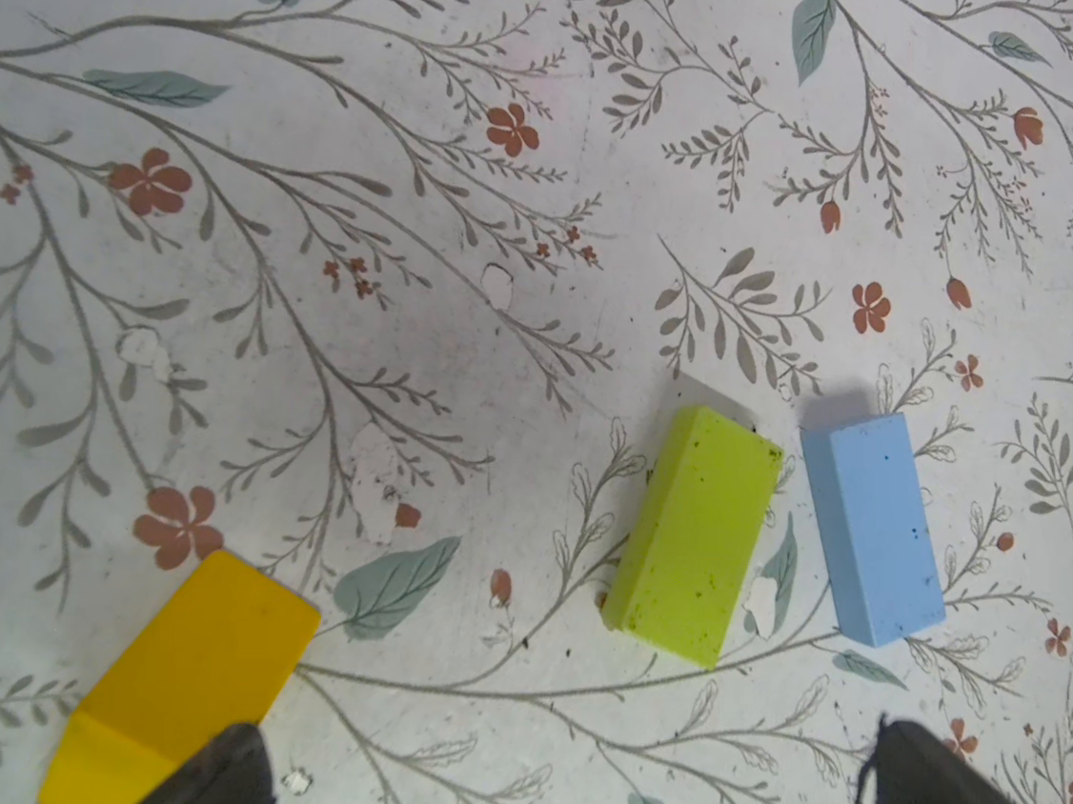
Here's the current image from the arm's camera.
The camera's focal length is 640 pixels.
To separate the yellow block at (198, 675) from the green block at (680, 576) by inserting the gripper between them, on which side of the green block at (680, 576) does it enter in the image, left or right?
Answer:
left
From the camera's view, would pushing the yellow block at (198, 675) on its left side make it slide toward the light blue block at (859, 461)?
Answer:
yes
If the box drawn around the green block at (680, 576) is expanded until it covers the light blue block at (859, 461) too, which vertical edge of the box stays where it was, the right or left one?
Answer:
left
